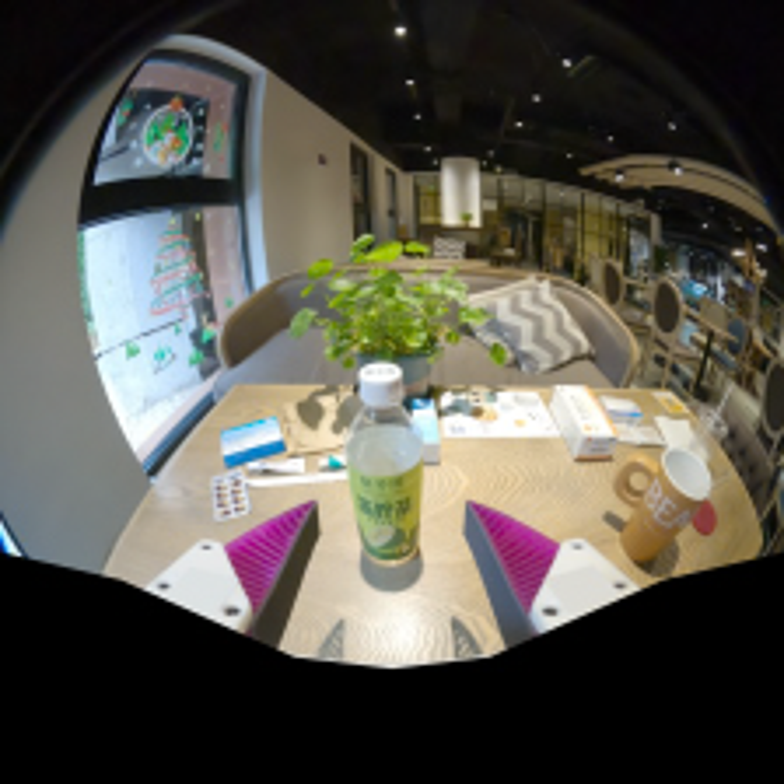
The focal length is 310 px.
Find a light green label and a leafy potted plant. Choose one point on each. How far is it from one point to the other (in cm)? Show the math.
Light green label: pixel (386, 509), depth ≈ 23.5 cm
Leafy potted plant: pixel (376, 313), depth ≈ 45.2 cm
Difference in the image plane ≈ 21.4 cm
Depth difference = 45.2 - 23.5 = 21.7 cm
Distance = √(difference in the image plane² + depth difference²) = √(21.4² + 21.7²) = 30.5 cm
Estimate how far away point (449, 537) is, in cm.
32.0
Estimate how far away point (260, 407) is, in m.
0.572
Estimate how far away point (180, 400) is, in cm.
110.5
